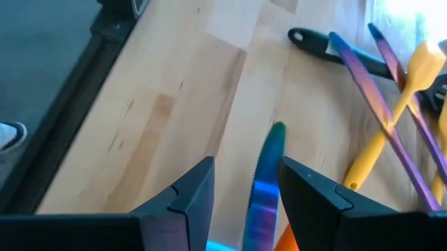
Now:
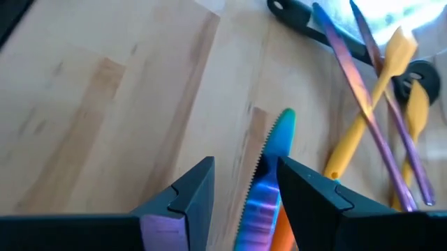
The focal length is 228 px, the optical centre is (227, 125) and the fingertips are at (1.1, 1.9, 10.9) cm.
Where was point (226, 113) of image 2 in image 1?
[253, 131]
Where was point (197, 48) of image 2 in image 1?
[228, 80]
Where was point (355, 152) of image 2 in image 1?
[375, 164]
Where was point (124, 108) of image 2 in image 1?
[174, 131]
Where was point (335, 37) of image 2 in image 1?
[352, 61]
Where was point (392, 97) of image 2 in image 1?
[417, 112]
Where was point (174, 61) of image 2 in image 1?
[210, 92]
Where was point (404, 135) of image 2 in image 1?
[433, 148]
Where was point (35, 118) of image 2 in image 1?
[117, 140]
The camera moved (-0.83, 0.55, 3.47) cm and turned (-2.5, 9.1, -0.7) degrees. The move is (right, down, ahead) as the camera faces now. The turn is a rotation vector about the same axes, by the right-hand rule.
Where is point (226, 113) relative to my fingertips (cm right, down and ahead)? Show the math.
In image 1: (253, 131)
Lens distortion: small
With the camera's turn undone = (253, 131) rotated by (2.5, -9.1, 0.7) degrees = (217, 121)
Shift in x = 217 − 226 = -9 px, too small to triangulate
Estimated depth ≈ 15.7 cm
Right of the camera = (x − centre x) × depth ÷ focal length = (226 − 227) × 15.7 ÷ 228 = -0.1 cm
Down from the camera = (y − centre y) × depth ÷ focal length = (113 − 125) × 15.7 ÷ 228 = -0.8 cm
From the fingertips = (right, down, depth) − fingertips = (-0.1, -0.8, 15.7) − (1.1, 1.9, 10.9) = (-1.2, -2.7, 4.8) cm
Would closing now pinch that exact spot? no
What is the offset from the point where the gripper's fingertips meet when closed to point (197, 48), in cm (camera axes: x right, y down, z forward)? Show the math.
In image 1: (228, 80)
Lens distortion: small
With the camera's turn undone = (228, 80) rotated by (2.5, -9.1, 0.7) degrees = (192, 69)
Shift in y = 69 − 48 = 21 px
Pixels from centre = 69 − 125 = -56 px
Depth = (focal length × move down − pixels from centre × move ahead) ÷ shift = (228 × 0.55 − (-56) × 3.47) ÷ 21 = (125.4 − (-194.32)) ÷ 21 = 319.72 ÷ 21 = 15.2 cm
Right of the camera = (x − centre x) × depth ÷ focal length = (197 − 227) × 15.2 ÷ 228 = -2.0 cm
Down from the camera = (y − centre y) × depth ÷ focal length = (48 − 125) × 15.2 ÷ 228 = -5.1 cm
From the fingertips = (right, down, depth) − fingertips = (-2.0, -5.1, 15.2) − (1.1, 1.9, 10.9) = (-3.1, -7.0, 4.3) cm
Would closing now pinch that exact spot? no
